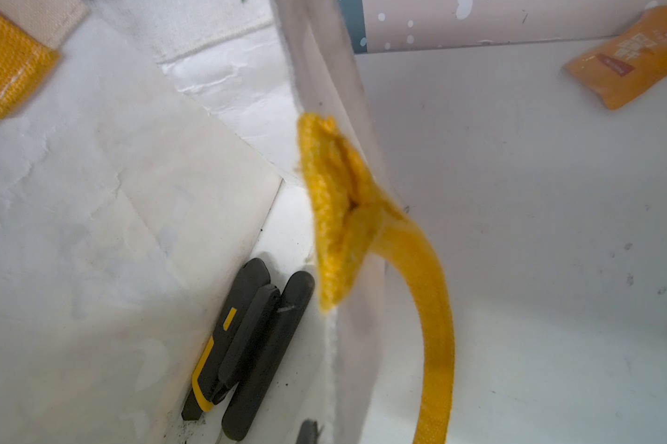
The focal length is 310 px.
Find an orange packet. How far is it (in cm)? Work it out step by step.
Location: (644, 53)
Edges: (629, 27), (659, 81)
Size in the image = √((659 − 629)² + (81 − 27)²) = 62 px
Physical size ≈ 5.5 cm
Depth = focal length × physical size / size in the image = 310 × 5.5 / 62 = 27.5 cm
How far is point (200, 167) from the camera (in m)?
0.245
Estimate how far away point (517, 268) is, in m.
0.256
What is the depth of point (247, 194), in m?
0.291
